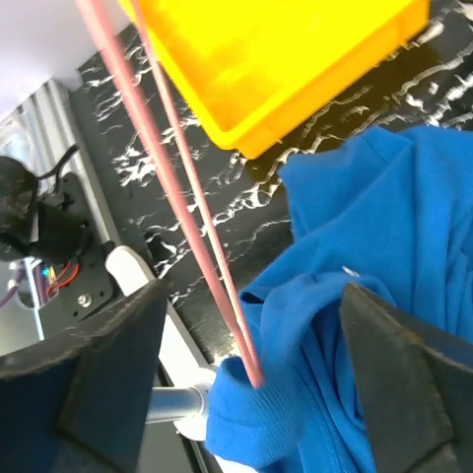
fingertips to the yellow tray seen at (282,59): 14 inches
